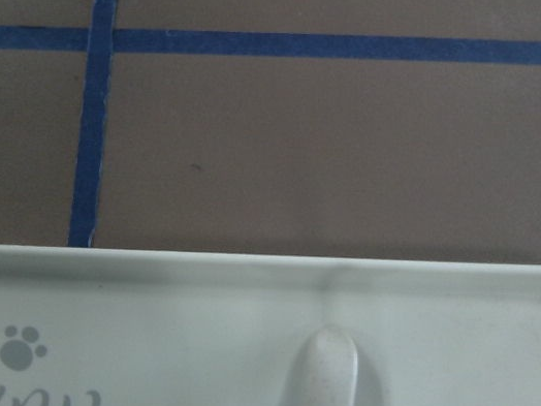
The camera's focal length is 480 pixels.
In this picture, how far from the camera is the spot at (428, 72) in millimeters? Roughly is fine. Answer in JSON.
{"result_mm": 190}

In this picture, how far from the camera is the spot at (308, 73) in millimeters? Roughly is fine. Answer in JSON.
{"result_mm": 190}

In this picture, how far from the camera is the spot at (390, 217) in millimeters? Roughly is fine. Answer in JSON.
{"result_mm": 178}

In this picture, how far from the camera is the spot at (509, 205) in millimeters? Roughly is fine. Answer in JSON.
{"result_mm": 179}

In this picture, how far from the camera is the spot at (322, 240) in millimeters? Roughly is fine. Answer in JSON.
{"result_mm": 177}

